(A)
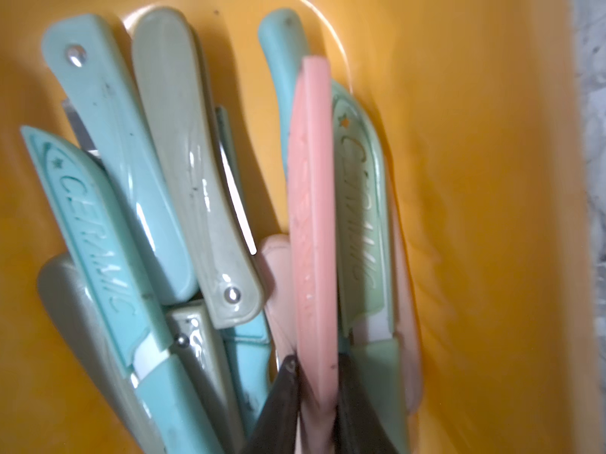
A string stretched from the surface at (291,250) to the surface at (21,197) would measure 101 mm.
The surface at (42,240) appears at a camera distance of 99 mm.
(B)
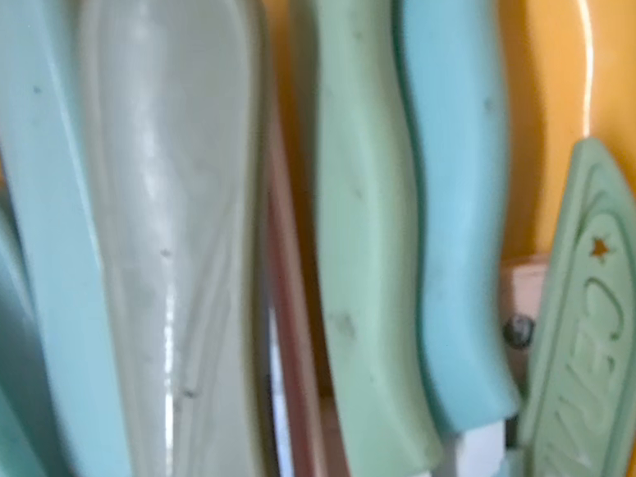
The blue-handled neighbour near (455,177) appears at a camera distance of 78 mm.
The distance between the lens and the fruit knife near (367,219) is 76 mm.
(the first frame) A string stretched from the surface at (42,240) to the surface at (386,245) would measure 128 mm.
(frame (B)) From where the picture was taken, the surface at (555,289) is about 79 mm away.
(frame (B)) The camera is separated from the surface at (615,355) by 76 mm.
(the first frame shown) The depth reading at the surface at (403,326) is 96 mm.
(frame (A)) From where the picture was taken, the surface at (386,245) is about 87 mm away.
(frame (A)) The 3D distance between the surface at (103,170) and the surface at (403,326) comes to 121 mm.
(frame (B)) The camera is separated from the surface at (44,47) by 89 mm.
